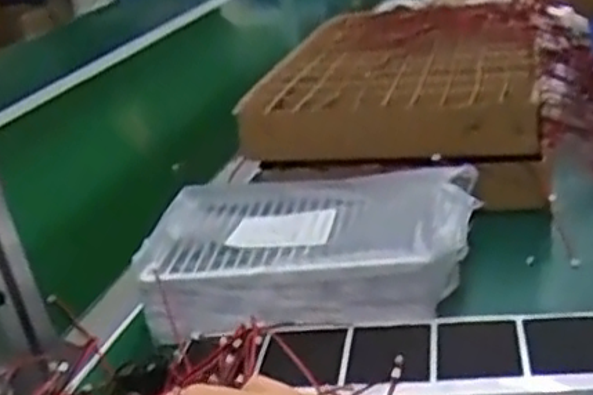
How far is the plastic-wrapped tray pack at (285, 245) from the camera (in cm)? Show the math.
Opposite edges: (131, 269), (468, 238)
Actual size ≈ 23.7 cm
Apparent size = √((468 − 131)² + (269 − 238)²) = 338 px
Focal length ≈ 810 px
Depth = focal length × actual size ÷ apparent size = 810 × 23.7 ÷ 338 = 56.8 cm
